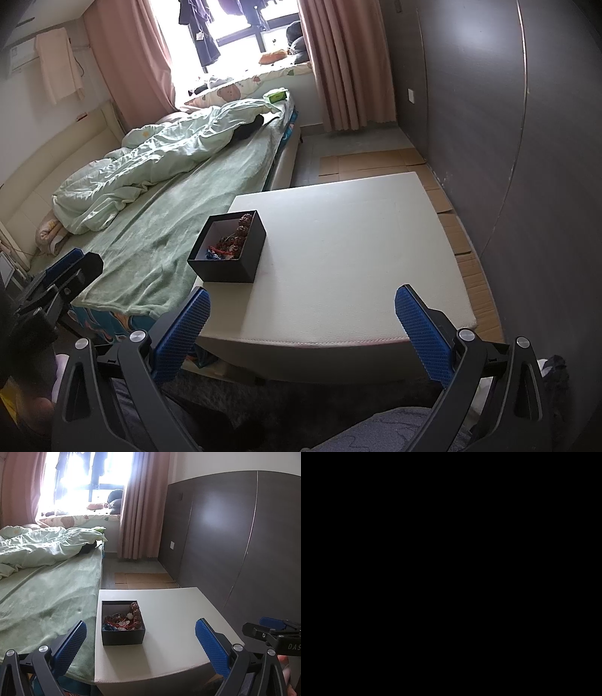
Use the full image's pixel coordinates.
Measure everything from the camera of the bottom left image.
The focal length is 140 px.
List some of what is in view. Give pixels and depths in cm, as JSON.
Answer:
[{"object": "dark wall panels", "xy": [230, 528], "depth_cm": 79.0}, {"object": "bed", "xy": [29, 602], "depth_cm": 35.1}, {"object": "jewelry", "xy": [126, 619], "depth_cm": 36.7}, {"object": "black box", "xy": [122, 632], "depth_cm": 28.9}]

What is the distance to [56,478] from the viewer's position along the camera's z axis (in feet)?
5.33

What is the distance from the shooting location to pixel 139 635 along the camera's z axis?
0.31m

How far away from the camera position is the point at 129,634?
0.30 metres

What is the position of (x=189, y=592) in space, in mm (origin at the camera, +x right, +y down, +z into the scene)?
(173, 82, 592)

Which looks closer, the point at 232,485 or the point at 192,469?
the point at 232,485

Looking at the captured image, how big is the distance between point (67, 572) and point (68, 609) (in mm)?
289

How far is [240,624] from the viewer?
0.69m

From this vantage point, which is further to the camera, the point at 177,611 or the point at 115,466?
the point at 115,466

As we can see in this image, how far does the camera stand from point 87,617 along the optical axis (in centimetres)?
37.6

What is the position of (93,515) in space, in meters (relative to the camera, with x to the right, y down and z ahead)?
(-0.775, -0.819, 1.644)

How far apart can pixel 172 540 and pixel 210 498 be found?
77.9 centimetres

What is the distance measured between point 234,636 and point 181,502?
1.45m

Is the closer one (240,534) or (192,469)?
(240,534)

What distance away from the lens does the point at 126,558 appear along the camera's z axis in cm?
204.5

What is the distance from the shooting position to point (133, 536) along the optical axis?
179.4cm

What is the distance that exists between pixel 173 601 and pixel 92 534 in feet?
2.45

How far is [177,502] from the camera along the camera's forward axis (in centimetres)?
149.2
